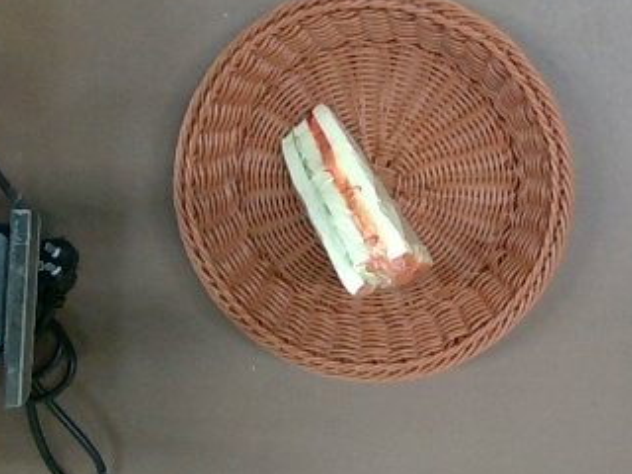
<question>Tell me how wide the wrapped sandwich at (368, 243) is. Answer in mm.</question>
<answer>55 mm</answer>
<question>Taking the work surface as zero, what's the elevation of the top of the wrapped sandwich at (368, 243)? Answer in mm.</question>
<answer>120 mm</answer>
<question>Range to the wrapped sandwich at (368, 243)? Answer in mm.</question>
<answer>510 mm</answer>
